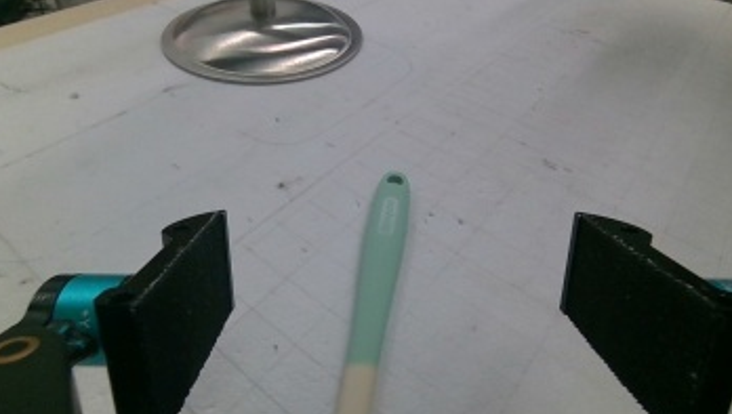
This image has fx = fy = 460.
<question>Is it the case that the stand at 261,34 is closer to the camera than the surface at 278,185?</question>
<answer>No.</answer>
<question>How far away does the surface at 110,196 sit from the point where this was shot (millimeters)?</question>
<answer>216 mm.</answer>
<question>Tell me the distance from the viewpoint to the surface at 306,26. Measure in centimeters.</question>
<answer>35.2 cm.</answer>
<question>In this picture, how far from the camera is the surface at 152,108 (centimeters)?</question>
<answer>27.2 cm.</answer>
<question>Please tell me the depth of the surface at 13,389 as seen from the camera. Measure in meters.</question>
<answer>0.049 m.</answer>
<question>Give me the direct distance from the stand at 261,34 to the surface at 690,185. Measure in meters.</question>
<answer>0.290 m.</answer>
